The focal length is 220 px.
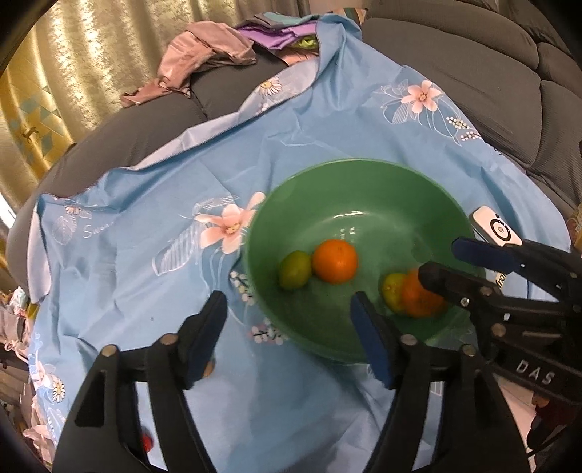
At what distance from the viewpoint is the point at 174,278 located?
0.264 meters

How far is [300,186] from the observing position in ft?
0.783

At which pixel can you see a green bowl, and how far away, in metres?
(363,189), 0.251 metres

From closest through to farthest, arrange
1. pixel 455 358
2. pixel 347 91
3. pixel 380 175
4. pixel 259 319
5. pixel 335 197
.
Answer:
pixel 455 358 → pixel 259 319 → pixel 380 175 → pixel 335 197 → pixel 347 91

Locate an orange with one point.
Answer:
(334,260)

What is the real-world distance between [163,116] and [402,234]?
55.1cm

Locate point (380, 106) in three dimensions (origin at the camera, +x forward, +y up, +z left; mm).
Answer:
(471, 339, -228)

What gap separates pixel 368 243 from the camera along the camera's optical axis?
247 millimetres

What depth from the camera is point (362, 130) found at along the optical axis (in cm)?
43.1

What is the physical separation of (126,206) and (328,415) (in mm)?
539

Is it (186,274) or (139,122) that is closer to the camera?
(186,274)

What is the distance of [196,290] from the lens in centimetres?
25.3

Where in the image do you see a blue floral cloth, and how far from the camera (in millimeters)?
(145, 226), 347 millimeters

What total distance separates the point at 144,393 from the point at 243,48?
2.280 feet

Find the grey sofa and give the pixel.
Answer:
(472, 73)

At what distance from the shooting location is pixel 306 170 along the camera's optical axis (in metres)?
0.236

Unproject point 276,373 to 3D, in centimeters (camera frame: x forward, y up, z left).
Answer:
(17.3, -12.1, 1.4)

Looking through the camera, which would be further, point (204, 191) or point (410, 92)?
point (410, 92)

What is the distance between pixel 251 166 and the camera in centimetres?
38.3

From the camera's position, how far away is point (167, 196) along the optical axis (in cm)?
39.0

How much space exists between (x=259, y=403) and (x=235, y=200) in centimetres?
27.3
